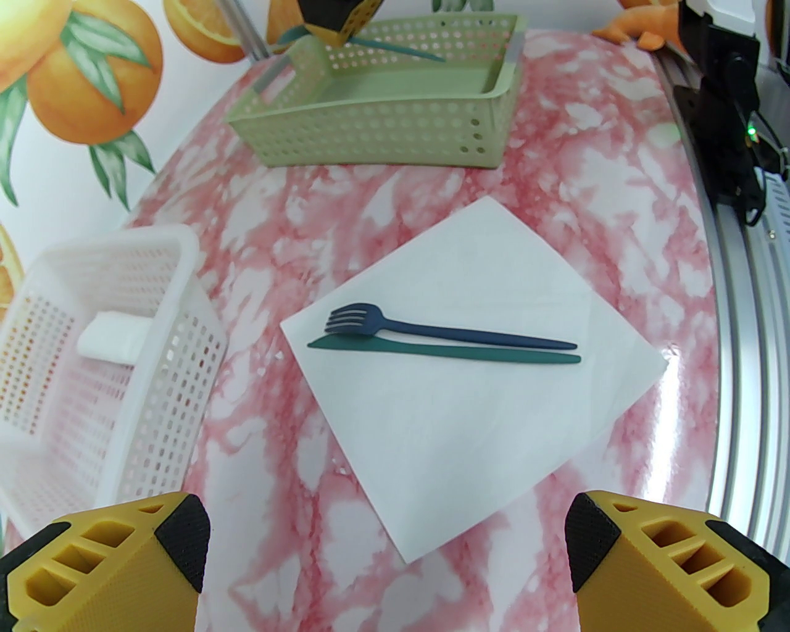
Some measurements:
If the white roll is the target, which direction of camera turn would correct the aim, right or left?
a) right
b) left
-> b) left
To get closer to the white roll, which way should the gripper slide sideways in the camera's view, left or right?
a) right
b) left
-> b) left
